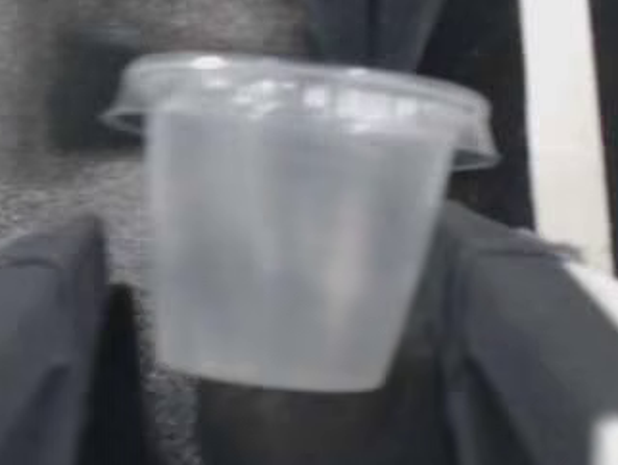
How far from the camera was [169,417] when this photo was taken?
0.521 ft

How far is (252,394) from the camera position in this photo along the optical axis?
15.9 centimetres

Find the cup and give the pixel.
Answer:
[292, 237]

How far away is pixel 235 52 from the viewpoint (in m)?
0.179

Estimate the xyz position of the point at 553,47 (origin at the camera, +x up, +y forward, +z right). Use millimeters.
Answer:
(26, 175, 35)

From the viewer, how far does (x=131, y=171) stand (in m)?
0.173

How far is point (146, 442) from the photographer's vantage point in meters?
0.158

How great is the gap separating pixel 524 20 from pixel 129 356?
74 mm

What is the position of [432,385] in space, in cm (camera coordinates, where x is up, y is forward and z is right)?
(-2.0, 15.8, 1.6)

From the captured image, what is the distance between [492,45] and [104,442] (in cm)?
7.8

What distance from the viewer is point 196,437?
0.158 metres

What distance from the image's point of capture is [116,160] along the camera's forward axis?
0.174m

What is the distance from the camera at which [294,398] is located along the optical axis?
0.159 m

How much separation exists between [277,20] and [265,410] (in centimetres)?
5.8

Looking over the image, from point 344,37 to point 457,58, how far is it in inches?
1.11
